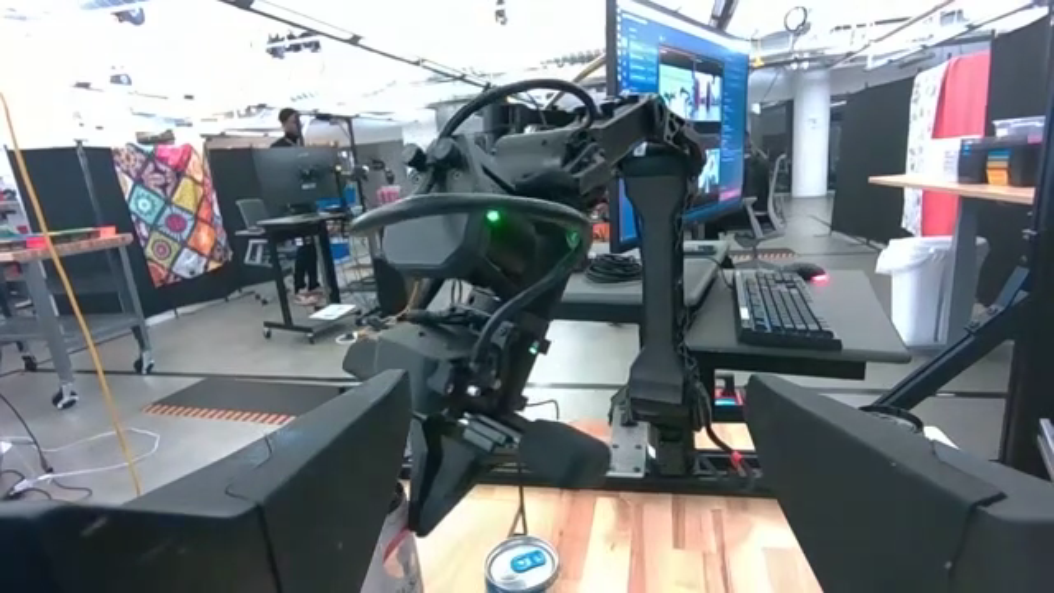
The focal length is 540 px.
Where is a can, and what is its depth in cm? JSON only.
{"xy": [521, 569], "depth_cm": 36.2}
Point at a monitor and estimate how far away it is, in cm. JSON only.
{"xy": [679, 60], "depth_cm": 103.3}
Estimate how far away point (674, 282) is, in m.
0.59
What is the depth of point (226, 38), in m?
5.05
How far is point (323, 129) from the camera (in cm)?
529.1
